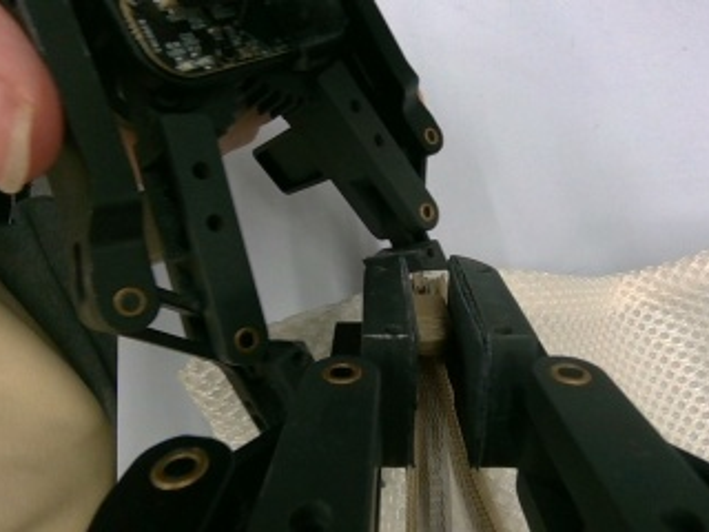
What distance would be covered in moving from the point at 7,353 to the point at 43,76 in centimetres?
19.9

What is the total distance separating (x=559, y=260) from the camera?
0.18 m

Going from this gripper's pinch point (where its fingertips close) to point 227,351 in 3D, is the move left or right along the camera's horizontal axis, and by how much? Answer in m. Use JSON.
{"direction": "left", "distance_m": 0.041}

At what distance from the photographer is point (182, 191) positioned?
3.63 inches

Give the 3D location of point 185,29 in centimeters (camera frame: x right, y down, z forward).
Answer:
(-3.2, -4.5, 9.4)

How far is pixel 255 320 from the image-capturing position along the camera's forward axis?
0.10 meters

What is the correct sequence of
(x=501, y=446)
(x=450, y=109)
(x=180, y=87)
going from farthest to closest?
(x=450, y=109), (x=180, y=87), (x=501, y=446)

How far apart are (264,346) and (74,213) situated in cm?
4.2

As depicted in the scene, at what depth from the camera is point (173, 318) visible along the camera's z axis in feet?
0.61

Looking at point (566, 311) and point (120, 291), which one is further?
point (566, 311)

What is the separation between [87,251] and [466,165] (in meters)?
0.15

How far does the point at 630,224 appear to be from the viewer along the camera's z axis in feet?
0.61

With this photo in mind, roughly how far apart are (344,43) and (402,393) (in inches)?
3.58

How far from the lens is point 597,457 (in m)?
0.05

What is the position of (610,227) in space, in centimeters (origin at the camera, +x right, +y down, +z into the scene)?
(10.2, -1.5, 18.5)

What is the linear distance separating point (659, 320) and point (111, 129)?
0.543ft

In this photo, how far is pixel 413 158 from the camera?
0.458 ft

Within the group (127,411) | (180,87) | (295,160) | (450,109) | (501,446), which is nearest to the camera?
(501,446)

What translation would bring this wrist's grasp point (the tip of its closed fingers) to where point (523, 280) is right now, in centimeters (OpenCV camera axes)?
(4.4, -0.1, 5.6)

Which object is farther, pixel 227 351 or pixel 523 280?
pixel 523 280

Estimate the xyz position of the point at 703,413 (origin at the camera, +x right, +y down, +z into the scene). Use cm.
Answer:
(10.9, 4.6, 14.3)

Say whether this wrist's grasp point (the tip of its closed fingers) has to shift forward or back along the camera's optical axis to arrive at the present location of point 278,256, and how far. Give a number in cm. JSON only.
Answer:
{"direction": "forward", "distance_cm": 7.6}

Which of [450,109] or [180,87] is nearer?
[180,87]

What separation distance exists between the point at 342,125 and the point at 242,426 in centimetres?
9.6

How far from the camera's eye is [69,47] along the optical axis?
83mm

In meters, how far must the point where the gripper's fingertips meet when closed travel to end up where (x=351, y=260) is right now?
0.08

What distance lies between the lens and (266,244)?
0.622 ft
